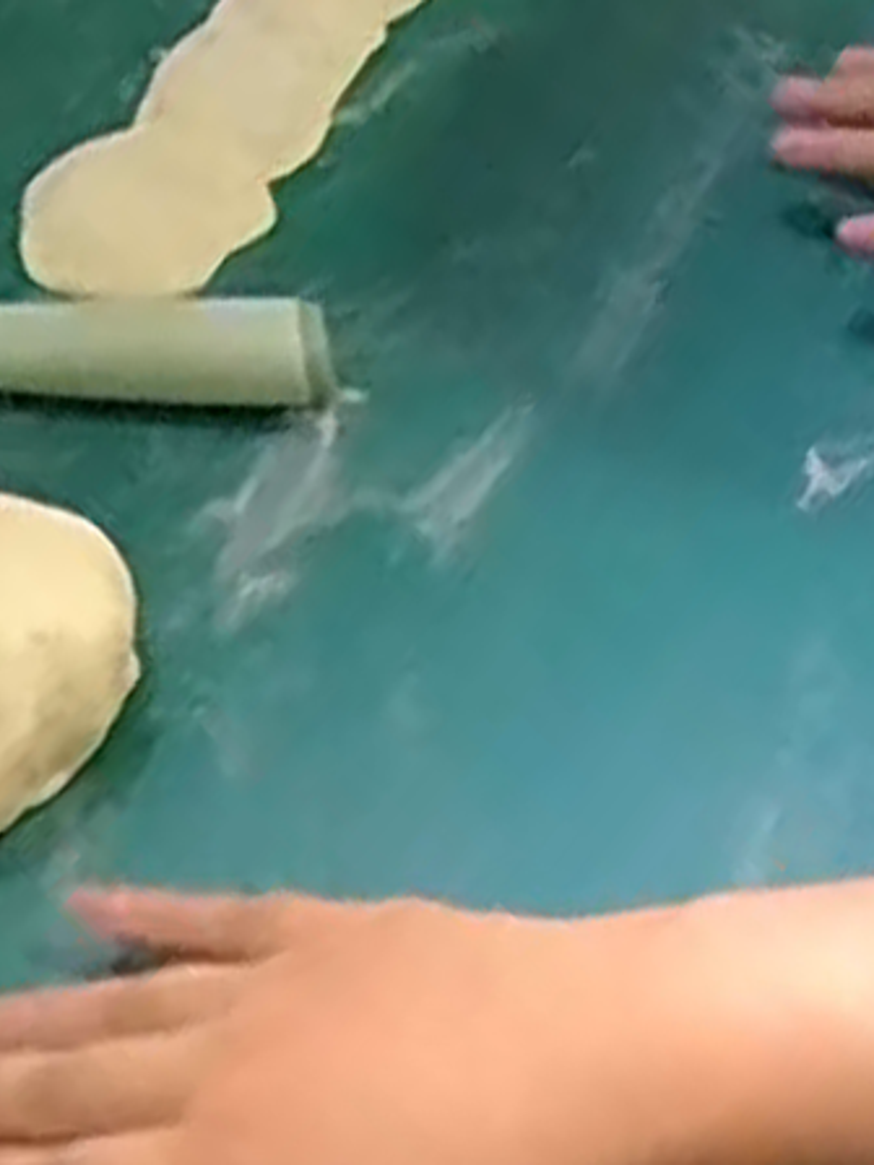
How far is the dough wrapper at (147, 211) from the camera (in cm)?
58.9
